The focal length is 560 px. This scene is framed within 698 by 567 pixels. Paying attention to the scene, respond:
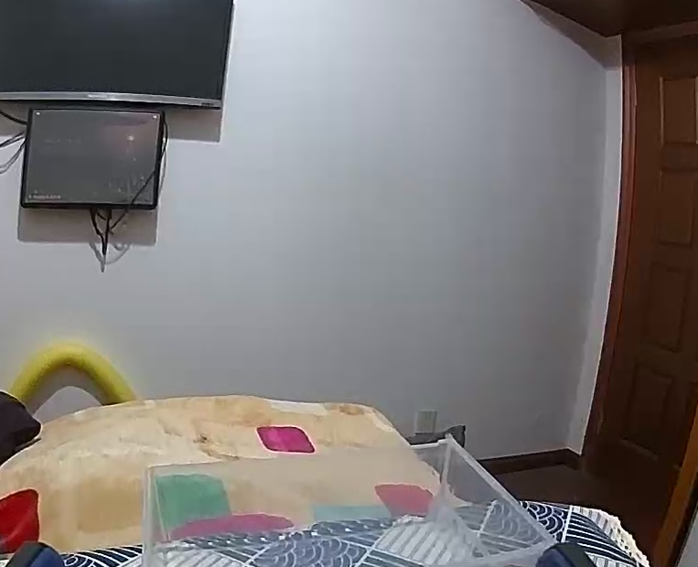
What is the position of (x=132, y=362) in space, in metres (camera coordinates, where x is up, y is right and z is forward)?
(-0.225, -0.652, 1.596)

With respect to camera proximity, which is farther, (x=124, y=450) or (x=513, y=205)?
(x=513, y=205)

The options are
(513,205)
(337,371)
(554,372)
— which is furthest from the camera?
(554,372)

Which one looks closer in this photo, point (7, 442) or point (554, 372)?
point (7, 442)

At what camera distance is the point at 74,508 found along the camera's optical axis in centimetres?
58.9

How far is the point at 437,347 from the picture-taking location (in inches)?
80.87

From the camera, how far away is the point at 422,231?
1.97 m

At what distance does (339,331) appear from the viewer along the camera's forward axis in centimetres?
188.0

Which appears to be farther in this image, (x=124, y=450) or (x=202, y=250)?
(x=202, y=250)

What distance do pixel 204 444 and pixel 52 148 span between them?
40.64 inches

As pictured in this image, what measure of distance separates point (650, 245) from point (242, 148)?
1646 millimetres

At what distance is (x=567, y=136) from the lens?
7.331 ft

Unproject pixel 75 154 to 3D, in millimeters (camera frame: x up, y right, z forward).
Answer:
(387, -741, 1408)

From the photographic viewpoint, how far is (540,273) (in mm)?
2232

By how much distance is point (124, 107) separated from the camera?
1.46 metres

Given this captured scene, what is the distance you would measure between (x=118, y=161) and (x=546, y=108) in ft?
5.44

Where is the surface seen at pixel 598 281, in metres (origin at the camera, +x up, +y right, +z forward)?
(0.047, 1.121, 2.365)

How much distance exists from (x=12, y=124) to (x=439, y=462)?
4.994ft

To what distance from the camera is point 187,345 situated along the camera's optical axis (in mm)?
1665

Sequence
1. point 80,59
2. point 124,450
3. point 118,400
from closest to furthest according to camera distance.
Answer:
1. point 124,450
2. point 80,59
3. point 118,400

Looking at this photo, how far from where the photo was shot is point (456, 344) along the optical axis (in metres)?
2.09

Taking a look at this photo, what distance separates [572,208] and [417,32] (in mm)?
975

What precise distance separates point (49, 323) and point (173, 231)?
0.46m
